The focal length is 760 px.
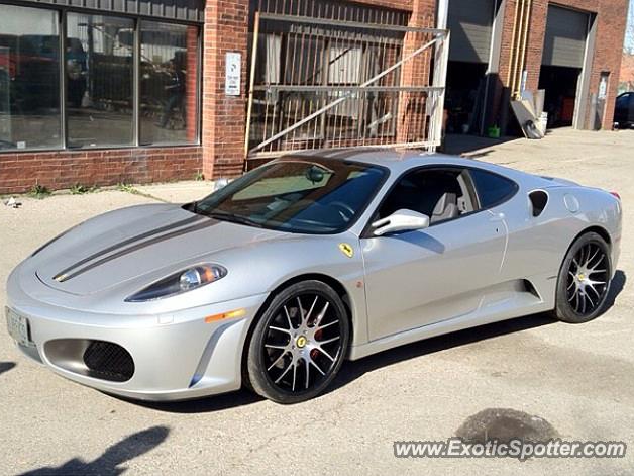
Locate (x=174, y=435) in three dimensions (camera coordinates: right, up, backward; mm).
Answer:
(-731, -1008, -3865)

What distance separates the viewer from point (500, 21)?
2130cm

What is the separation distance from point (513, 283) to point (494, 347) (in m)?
0.48

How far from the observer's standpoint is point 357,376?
476 cm

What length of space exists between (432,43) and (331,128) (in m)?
2.85

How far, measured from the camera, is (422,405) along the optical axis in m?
4.38

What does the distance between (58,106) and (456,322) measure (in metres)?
6.98

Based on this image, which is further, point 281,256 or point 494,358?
point 494,358

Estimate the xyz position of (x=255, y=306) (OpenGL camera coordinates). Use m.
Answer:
(-0.32, -0.36, -3.97)

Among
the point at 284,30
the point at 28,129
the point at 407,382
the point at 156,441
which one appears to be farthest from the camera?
the point at 284,30

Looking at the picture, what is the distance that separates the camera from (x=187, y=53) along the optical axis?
37.2 ft

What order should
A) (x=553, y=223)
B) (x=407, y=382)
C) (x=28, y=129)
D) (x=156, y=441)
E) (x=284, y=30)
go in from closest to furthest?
(x=156, y=441), (x=407, y=382), (x=553, y=223), (x=28, y=129), (x=284, y=30)

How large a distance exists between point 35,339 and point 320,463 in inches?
64.2

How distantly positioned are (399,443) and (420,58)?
459 inches

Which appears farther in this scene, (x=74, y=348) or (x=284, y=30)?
(x=284, y=30)

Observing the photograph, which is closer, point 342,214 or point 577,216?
point 342,214

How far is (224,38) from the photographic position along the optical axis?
11.3 metres

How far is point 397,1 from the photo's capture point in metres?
14.1

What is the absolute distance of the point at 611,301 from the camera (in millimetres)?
6788

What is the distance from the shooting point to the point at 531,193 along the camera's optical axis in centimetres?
573

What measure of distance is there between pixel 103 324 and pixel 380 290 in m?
1.65

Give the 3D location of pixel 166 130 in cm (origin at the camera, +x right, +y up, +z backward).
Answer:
(-227, 161, -1135)

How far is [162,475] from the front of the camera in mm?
3465
